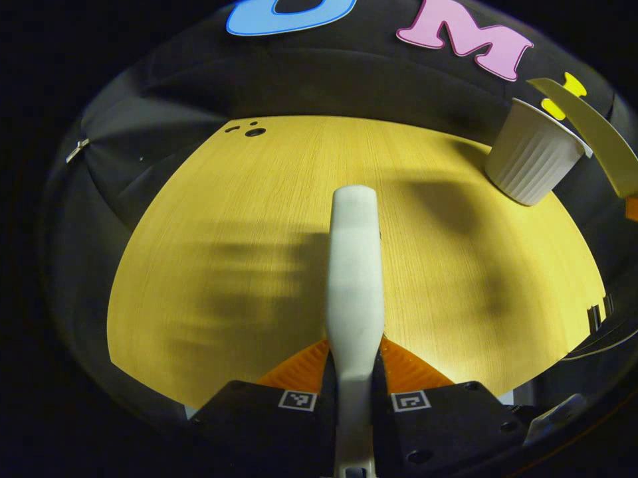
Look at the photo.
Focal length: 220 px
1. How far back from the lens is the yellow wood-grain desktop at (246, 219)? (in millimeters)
289
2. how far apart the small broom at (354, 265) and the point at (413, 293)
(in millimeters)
141
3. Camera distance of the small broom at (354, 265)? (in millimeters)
121
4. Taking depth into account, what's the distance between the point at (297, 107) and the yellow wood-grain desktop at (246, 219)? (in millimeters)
432
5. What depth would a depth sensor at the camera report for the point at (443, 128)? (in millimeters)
477
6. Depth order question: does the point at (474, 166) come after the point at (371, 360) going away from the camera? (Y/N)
Y
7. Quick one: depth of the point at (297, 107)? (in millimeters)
486
